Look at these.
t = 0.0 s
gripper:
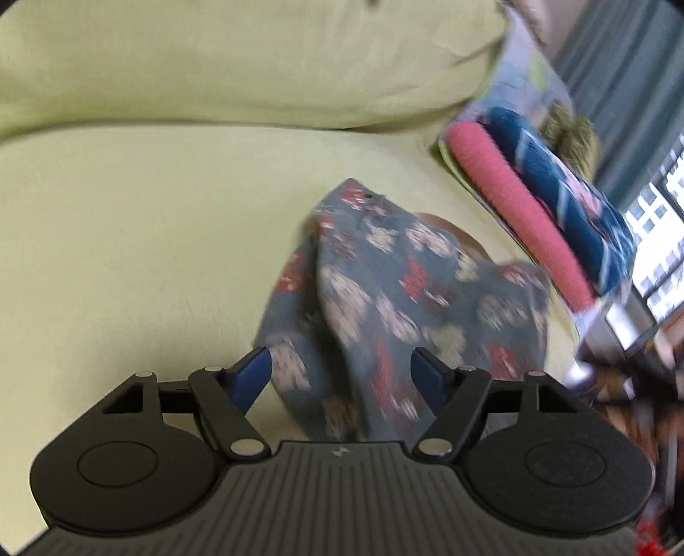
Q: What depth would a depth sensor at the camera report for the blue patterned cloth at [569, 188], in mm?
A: 518
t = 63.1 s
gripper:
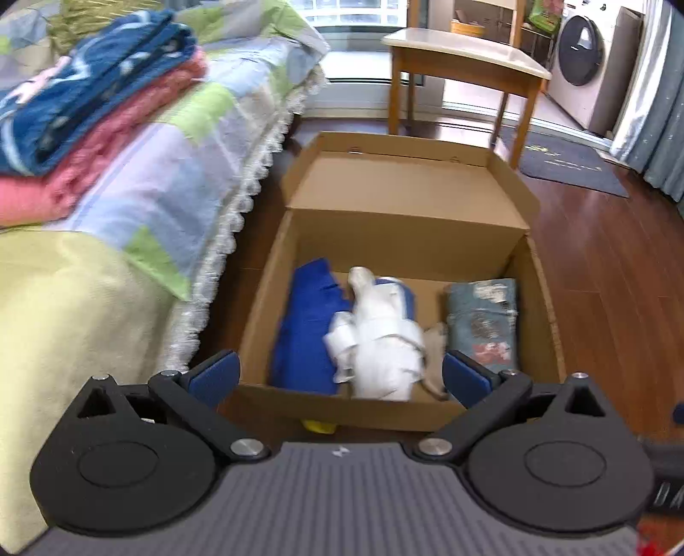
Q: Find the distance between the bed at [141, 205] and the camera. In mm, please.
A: 303
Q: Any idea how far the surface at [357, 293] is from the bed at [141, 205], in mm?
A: 282
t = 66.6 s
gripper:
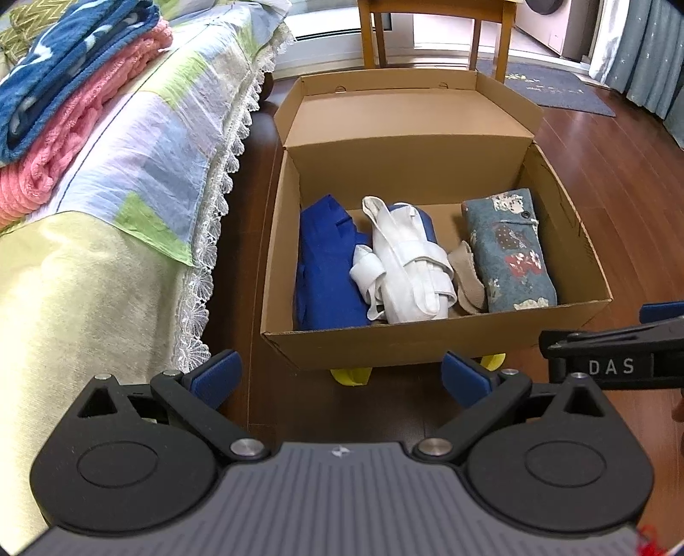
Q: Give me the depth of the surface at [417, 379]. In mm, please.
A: 445
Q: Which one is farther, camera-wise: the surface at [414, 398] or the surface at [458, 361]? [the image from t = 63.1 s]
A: surface at [414, 398]
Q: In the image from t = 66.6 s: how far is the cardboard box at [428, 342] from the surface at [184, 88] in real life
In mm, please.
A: 448
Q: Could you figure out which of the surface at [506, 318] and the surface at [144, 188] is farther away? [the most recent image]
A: surface at [144, 188]
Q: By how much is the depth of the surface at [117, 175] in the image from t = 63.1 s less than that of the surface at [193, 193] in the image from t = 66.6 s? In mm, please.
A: 92
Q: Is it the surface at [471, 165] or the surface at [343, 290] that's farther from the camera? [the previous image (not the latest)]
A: surface at [471, 165]
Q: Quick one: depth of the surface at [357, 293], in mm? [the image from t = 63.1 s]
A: 402
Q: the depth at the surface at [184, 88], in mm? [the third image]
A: 355
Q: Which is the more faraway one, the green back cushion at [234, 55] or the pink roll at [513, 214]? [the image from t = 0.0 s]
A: pink roll
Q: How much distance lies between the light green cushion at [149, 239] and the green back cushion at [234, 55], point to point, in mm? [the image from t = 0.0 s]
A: 277
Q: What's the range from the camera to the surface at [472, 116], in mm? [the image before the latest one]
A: 1262
